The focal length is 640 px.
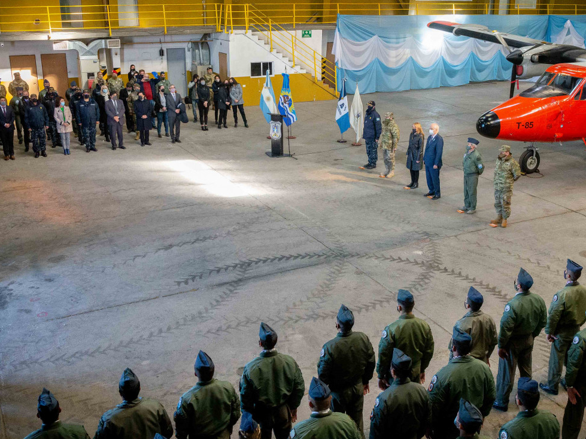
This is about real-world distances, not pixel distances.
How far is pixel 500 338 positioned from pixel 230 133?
1493 centimetres

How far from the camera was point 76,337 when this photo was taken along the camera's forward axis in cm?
889

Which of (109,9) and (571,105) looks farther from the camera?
(109,9)

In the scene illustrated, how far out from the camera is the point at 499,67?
2996 cm

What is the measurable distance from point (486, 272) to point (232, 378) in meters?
4.79

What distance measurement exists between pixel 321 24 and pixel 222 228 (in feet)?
55.9

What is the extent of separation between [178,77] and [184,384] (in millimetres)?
20787

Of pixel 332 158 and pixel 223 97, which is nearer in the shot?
pixel 332 158

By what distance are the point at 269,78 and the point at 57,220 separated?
681 cm

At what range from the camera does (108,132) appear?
63.4ft

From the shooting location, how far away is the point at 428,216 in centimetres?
1289

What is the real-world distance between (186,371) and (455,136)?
1373 cm

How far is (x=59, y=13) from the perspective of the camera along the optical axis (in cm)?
2290

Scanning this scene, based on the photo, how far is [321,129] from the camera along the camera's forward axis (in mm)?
20566

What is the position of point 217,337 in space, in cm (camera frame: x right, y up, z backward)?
(-100, -158, -872)

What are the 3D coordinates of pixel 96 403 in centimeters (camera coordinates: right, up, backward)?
(-219, -206, -744)

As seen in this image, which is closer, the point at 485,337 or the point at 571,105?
the point at 485,337

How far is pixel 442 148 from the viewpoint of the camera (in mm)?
13141

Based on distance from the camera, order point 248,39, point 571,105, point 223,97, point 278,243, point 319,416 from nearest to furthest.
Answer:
point 319,416
point 278,243
point 571,105
point 223,97
point 248,39

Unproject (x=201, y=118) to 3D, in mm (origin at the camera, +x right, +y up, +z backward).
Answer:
(-2893, 3244, -20619)

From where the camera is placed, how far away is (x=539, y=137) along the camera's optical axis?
14710 millimetres

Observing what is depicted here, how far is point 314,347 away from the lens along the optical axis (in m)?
8.32

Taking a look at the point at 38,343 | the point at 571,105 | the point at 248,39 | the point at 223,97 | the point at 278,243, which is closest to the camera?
the point at 38,343
